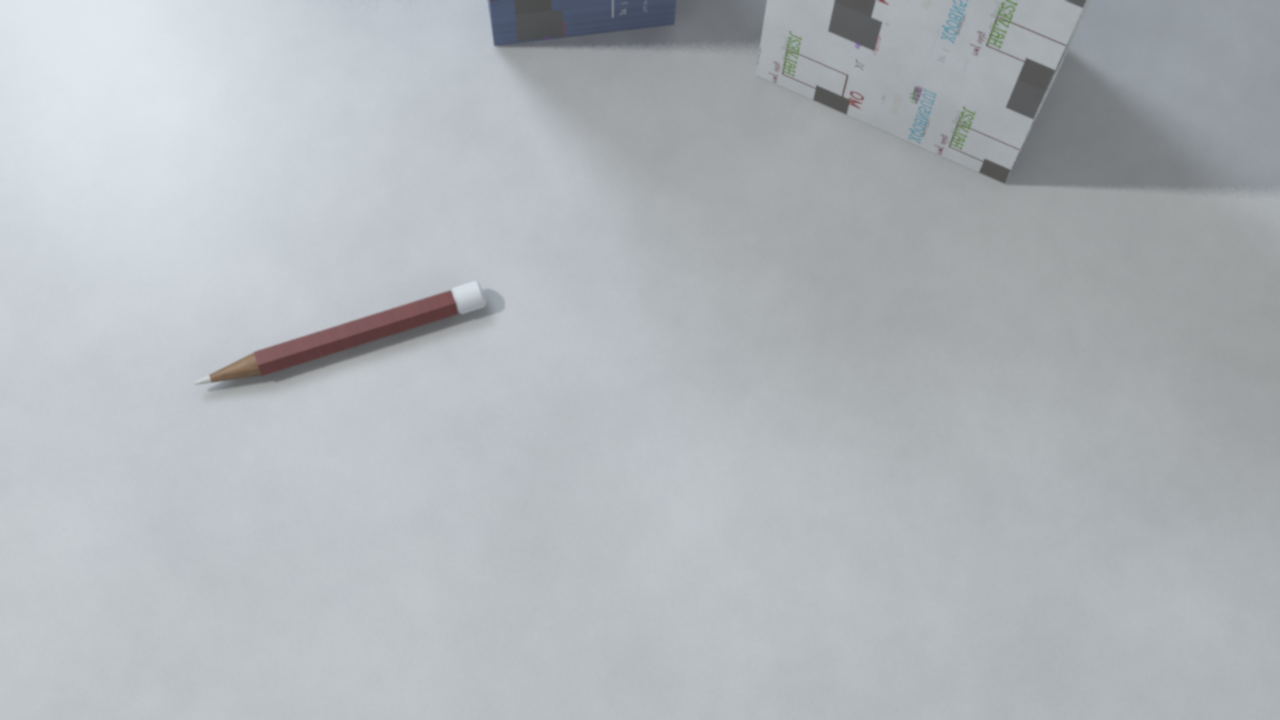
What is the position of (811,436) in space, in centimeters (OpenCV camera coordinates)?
(5.7, 2.5, 59.0)

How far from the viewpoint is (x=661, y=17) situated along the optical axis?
25.38 inches

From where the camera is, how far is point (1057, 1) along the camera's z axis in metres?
0.530

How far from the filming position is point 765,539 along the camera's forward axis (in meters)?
0.576

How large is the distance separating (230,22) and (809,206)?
222mm

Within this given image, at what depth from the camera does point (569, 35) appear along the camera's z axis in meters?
0.646

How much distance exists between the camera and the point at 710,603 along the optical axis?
1.861 ft

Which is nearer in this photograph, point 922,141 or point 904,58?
point 904,58

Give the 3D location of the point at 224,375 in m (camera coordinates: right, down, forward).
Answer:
(-0.138, 0.005, 0.587)

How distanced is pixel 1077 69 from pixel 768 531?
0.213 m

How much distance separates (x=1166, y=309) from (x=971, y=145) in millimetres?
88

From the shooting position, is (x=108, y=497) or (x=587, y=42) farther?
(x=587, y=42)

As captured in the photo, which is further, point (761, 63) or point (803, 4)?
point (761, 63)

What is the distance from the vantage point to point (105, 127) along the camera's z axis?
0.629 meters

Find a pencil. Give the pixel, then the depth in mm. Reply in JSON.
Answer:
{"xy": [353, 333], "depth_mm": 591}

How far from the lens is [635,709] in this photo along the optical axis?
0.553 meters

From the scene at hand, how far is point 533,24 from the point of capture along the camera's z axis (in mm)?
636

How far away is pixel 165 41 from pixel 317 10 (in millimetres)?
56
